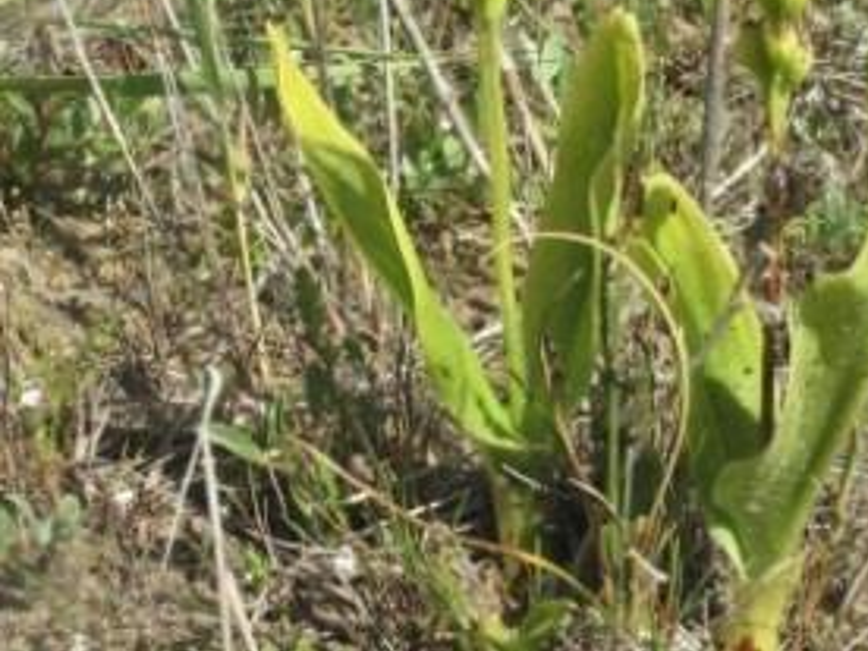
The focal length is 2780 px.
distance from camera to the plant stem @ column 501, row 199? In inches, please. A rough figure will do. Answer: Approx. 16 inches
Please report the distance between the lens and the green orchid plant @ column 595, row 224. In inches, please. A rough figure will do. Answer: Approx. 15 inches
